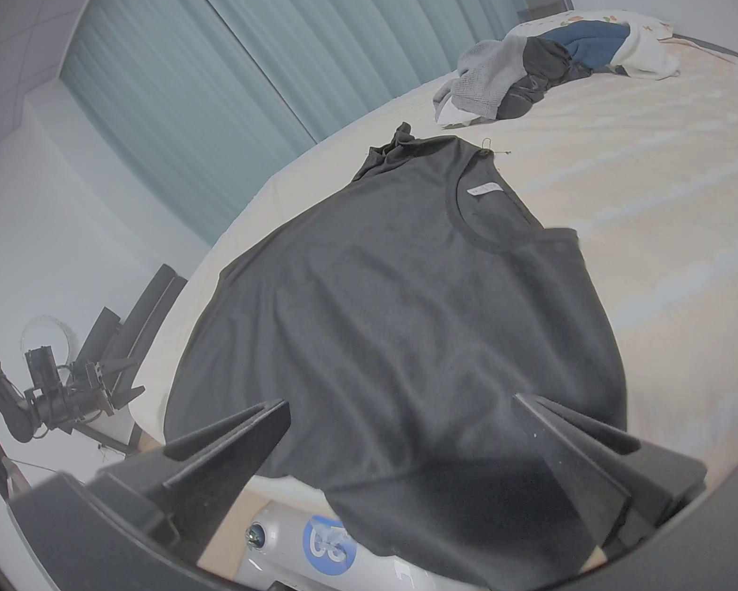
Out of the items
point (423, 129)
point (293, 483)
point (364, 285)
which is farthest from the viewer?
point (423, 129)

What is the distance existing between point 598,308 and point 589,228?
7.4 cm

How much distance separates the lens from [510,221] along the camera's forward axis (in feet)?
0.581

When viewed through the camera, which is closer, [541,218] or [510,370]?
[510,370]

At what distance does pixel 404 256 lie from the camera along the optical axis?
23.2cm

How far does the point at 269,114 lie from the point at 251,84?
238 mm

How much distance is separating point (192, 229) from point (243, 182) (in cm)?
91.7

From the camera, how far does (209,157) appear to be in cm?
156.1

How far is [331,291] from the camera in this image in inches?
10.40

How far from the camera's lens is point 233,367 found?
0.937 ft

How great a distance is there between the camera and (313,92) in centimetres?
120.5

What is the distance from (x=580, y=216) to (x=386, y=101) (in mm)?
1557

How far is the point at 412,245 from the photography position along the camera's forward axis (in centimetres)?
23.5

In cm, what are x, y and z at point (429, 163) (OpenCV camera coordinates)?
(8.4, -18.8, 31.3)

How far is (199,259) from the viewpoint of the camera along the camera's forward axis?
7.198 ft

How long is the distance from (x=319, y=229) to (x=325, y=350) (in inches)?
8.97

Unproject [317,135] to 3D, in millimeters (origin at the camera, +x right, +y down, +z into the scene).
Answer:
(-364, -1055, 1427)

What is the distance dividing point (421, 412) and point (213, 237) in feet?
8.935

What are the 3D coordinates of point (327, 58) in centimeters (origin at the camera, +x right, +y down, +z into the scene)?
(-27.7, -135.3, 104.3)

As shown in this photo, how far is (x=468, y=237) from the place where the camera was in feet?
0.649

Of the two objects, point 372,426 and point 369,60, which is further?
point 369,60

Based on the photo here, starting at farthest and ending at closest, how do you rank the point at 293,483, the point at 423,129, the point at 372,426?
the point at 423,129, the point at 293,483, the point at 372,426

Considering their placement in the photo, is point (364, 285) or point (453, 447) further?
point (364, 285)
